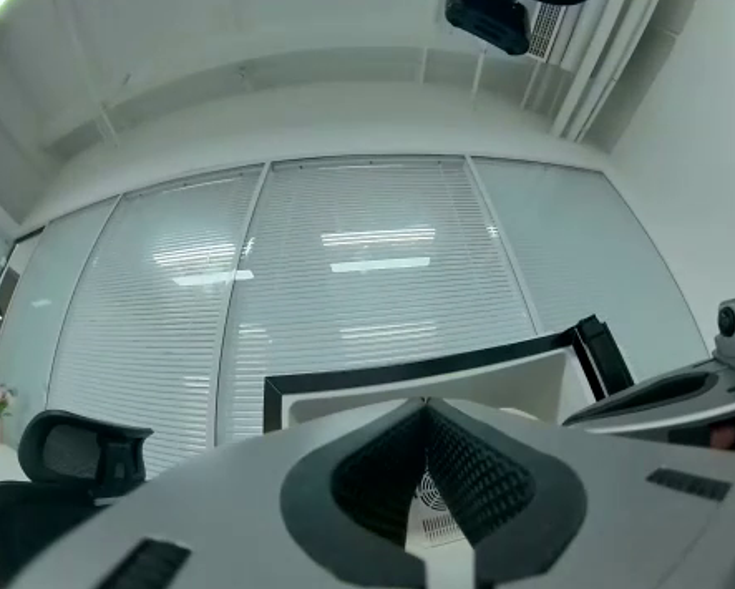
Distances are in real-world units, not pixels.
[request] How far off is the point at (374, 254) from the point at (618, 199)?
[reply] Estimated: 1.602 m.
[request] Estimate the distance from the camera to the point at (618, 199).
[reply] It's roughly 1.029 m from the lens.
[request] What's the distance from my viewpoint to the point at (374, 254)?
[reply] 0.977 m, roughly.
